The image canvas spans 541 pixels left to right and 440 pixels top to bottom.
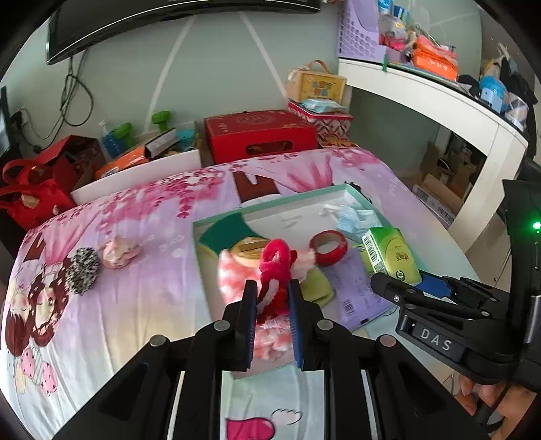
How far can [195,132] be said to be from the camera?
643 millimetres

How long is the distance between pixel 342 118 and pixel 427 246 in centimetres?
57.0

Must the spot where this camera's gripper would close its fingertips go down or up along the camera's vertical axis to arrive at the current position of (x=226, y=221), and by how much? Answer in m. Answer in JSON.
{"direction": "up", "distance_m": 0.051}

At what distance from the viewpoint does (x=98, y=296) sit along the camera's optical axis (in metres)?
0.229

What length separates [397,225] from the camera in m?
0.335

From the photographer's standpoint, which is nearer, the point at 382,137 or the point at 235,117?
the point at 235,117

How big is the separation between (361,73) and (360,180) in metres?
0.487

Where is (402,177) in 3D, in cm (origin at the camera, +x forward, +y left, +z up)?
(135.9, -105.4, 43.6)

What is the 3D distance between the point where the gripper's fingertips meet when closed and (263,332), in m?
0.072

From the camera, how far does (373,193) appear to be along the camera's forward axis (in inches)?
15.79

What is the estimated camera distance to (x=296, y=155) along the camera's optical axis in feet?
1.679

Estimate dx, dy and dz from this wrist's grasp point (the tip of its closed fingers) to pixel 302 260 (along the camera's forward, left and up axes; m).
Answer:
(0.104, -0.038, 0.003)

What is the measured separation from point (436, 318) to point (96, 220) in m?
0.552

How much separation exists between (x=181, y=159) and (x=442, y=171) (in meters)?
1.691

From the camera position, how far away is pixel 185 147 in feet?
1.938

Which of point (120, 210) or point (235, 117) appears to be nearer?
point (120, 210)

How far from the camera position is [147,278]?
0.263m

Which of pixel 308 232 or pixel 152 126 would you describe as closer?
pixel 308 232

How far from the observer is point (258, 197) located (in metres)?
0.393

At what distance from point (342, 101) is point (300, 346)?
0.902 meters

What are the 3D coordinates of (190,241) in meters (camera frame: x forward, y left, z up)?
(0.315, 0.127, -0.013)

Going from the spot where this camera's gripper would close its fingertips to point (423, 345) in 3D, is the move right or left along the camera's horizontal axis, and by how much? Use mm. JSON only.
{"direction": "right", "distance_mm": 85}

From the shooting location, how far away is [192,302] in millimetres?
244

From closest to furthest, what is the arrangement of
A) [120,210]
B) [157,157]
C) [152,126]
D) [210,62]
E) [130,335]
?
1. [130,335]
2. [120,210]
3. [157,157]
4. [210,62]
5. [152,126]

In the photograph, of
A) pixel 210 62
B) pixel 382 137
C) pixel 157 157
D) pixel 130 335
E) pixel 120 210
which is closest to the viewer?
pixel 130 335

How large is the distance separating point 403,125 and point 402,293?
4.561ft

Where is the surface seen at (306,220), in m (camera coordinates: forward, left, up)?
(0.342, -0.062, 0.020)
